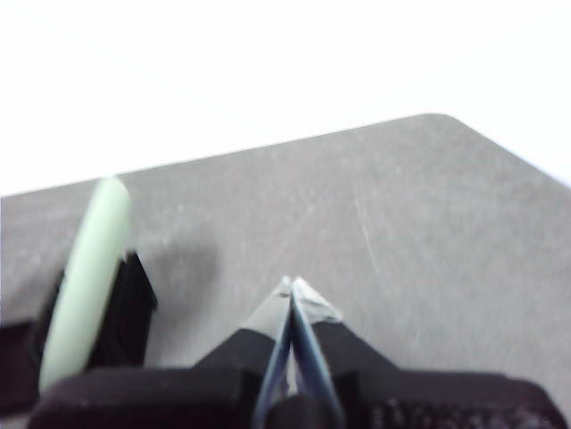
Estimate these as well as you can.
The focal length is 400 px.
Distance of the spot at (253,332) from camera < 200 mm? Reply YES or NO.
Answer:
YES
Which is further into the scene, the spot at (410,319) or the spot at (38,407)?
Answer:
the spot at (410,319)
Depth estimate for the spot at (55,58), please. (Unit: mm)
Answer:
662 mm
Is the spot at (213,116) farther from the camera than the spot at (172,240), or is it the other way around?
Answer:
the spot at (213,116)
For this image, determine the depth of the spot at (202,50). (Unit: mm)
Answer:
692 mm
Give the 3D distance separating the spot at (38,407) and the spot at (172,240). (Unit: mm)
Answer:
526 mm
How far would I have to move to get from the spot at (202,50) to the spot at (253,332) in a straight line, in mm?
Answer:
688 mm
